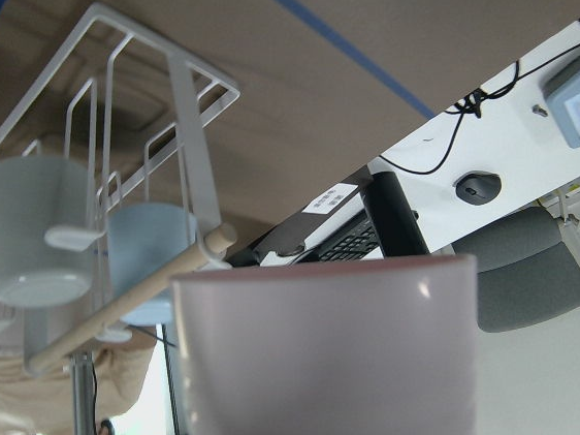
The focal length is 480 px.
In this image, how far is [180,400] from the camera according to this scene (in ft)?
8.673

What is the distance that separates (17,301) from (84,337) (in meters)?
0.062

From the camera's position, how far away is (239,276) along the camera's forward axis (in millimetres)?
98

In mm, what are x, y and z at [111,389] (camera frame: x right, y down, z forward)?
(-563, 542, 1512)

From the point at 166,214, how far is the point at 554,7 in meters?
0.384

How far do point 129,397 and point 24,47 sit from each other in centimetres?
143.4

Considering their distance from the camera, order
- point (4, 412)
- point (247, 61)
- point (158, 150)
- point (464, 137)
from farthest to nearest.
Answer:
point (4, 412) > point (464, 137) > point (158, 150) > point (247, 61)

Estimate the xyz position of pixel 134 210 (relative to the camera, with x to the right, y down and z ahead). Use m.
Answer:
(-0.123, -0.006, 0.378)

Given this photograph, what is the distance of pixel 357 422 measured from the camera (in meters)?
0.096

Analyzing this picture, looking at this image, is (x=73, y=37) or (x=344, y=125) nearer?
(x=73, y=37)

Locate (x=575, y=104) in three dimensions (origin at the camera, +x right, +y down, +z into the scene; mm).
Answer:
(429, -169, 717)

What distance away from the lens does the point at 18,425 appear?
1433 millimetres

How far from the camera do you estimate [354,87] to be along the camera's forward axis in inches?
17.61

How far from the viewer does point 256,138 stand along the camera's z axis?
479mm

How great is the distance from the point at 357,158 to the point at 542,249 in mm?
1663

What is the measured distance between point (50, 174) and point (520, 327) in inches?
76.70

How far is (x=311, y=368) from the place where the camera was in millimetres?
94

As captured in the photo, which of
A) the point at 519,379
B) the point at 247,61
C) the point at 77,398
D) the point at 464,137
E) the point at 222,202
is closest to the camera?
the point at 247,61

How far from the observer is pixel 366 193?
0.806 m

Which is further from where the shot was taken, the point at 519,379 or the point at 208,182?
the point at 519,379

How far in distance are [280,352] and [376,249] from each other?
1.033 m

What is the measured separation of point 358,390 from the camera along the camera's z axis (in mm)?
95

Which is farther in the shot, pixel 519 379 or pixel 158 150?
pixel 519 379
